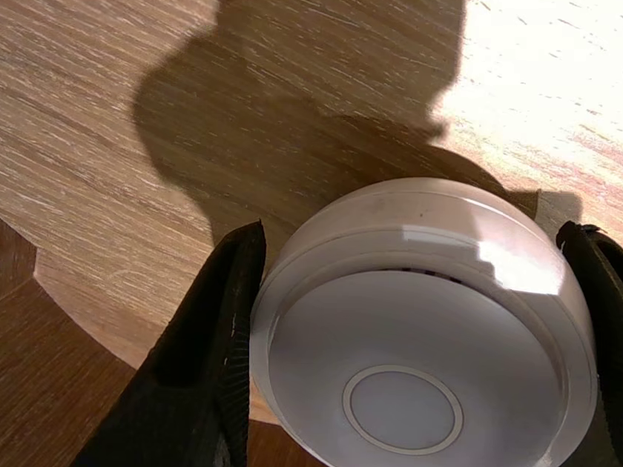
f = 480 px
| point (6, 47) camera depth | 5.6in. |
| point (88, 148) distance from viewpoint | 5.9in. |
| sensor-to-point (587, 74) distance | 4.2in. |
